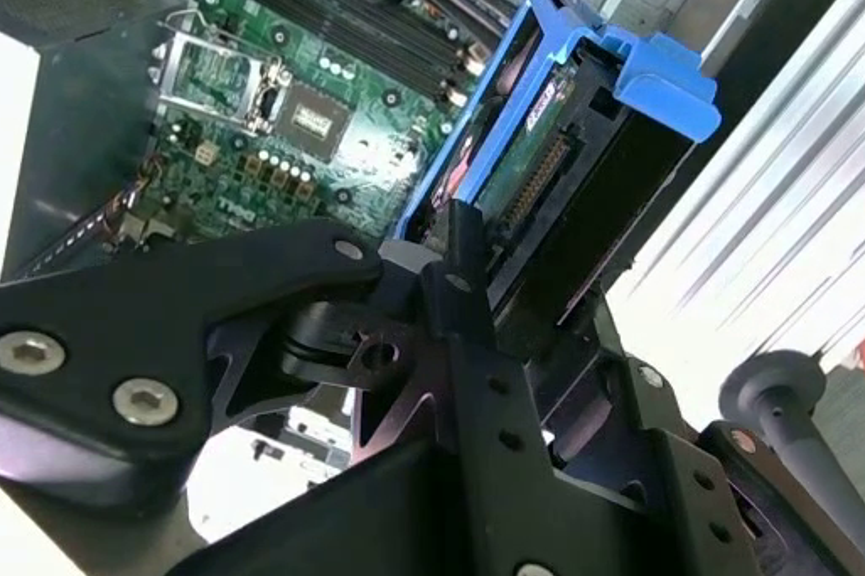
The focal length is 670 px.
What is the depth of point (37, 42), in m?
0.279
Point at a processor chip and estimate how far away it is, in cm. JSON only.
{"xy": [314, 122], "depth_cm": 42.4}
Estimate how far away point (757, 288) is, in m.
0.490
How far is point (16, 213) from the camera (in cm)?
31.8
